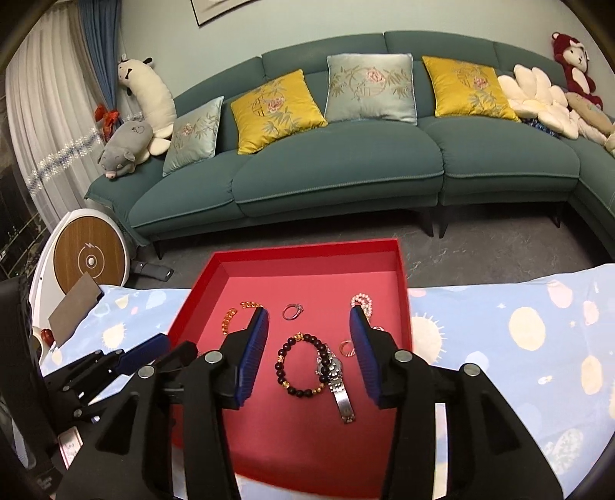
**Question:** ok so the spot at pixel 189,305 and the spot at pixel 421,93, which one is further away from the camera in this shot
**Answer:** the spot at pixel 421,93

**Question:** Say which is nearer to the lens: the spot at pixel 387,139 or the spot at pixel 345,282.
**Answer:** the spot at pixel 345,282

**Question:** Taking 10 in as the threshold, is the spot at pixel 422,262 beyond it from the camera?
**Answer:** yep

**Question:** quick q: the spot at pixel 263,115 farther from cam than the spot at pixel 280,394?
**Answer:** yep

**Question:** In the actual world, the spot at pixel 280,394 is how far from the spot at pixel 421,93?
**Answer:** around 46.4 in

